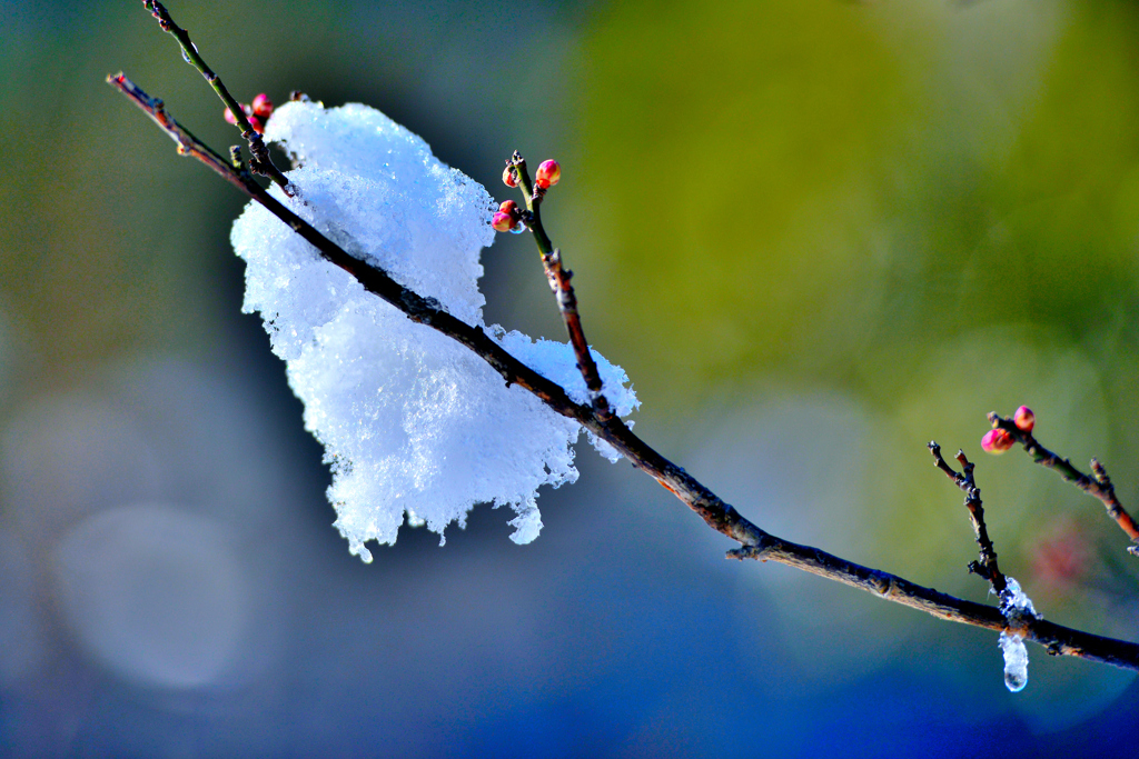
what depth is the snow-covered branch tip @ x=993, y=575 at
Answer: About 9.6 cm.
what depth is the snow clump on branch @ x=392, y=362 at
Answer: About 10.5 cm.
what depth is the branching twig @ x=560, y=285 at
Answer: About 7.8 cm.
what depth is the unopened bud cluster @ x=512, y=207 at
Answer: About 8.8 cm.
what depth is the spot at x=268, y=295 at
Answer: About 9.3 cm.
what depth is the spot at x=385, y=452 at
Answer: About 10.2 cm.
